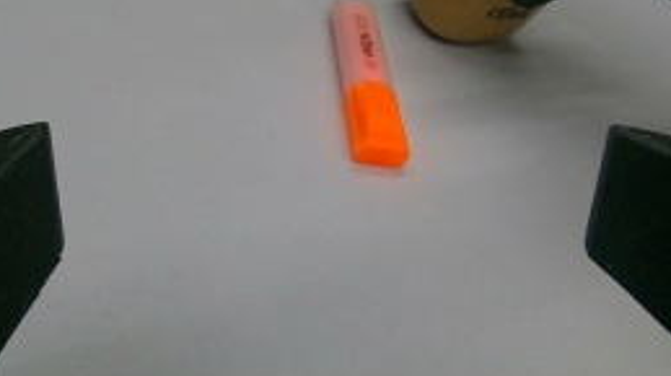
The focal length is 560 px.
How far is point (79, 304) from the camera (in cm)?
17.4
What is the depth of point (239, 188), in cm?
22.3
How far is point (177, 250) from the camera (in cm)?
19.6
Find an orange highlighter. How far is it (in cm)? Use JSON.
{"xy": [376, 130], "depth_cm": 24.5}
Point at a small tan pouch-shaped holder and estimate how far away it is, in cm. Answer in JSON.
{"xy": [465, 6], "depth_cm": 31.6}
